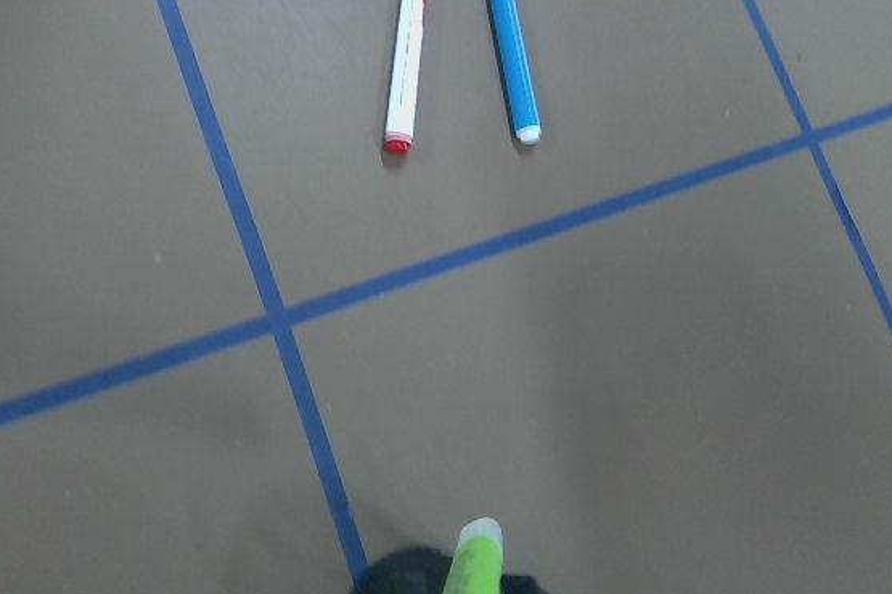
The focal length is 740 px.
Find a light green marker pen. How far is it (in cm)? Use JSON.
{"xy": [478, 569], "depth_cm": 19.2}
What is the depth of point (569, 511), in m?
0.409
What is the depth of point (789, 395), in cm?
46.7
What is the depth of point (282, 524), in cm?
36.6
